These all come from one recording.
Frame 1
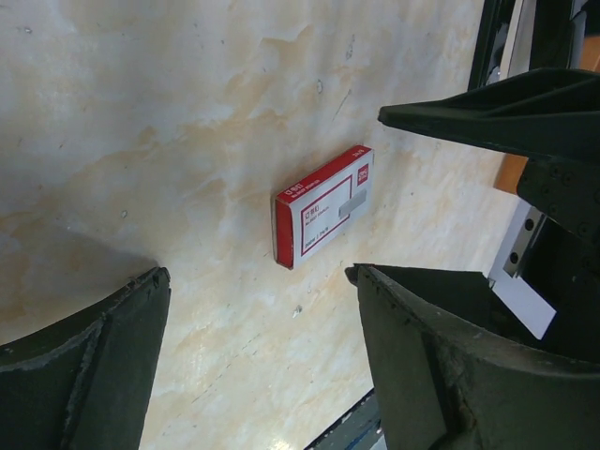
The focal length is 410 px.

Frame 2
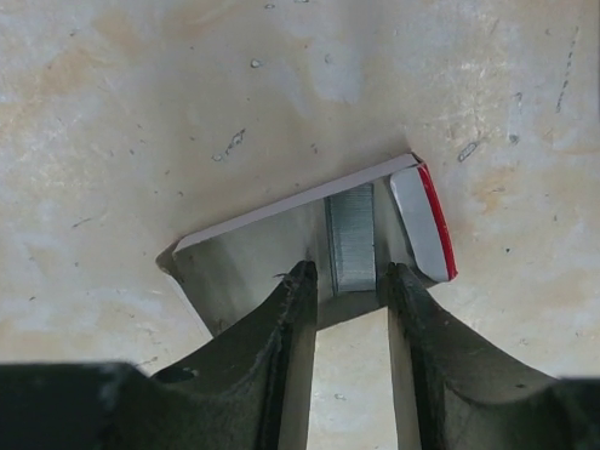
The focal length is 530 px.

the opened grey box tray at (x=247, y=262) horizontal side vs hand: left
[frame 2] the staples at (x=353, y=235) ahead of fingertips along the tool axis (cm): 0.6
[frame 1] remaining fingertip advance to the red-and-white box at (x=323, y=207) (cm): 5.1
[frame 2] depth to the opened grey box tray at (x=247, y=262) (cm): 14.5
